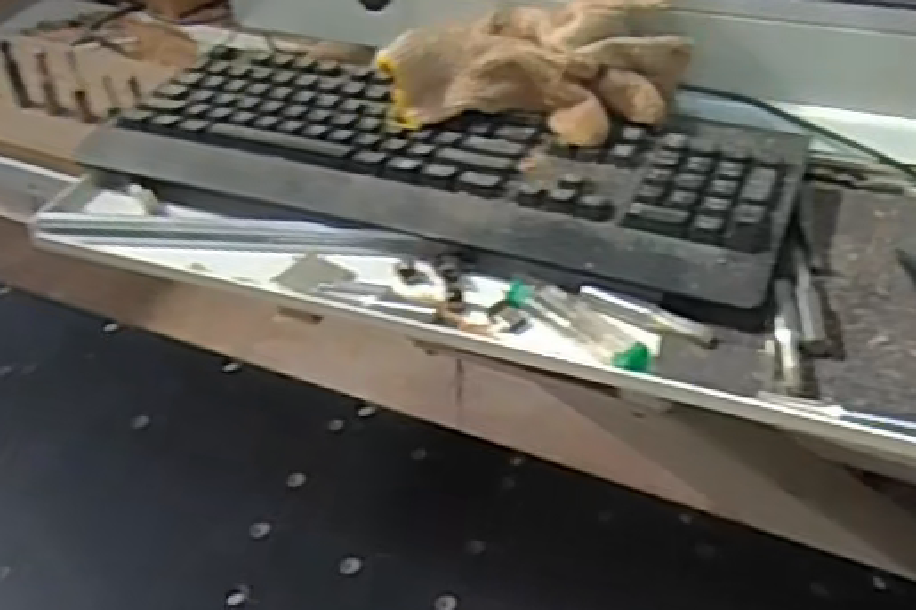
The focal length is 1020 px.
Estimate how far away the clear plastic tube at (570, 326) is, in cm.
52.8
